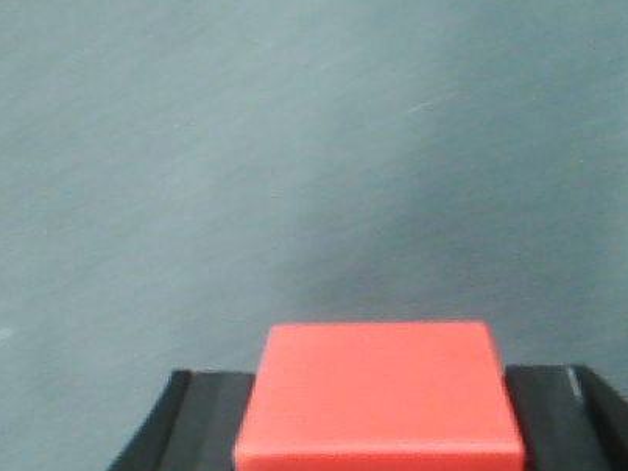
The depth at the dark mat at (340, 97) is 223 mm.
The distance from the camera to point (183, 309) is 216 mm.
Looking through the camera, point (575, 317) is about 203 mm away.
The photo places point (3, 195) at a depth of 227 mm.
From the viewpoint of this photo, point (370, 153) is 219 mm away.
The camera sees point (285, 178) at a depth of 220 mm.
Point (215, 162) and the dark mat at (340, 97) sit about 41 mm from each other.
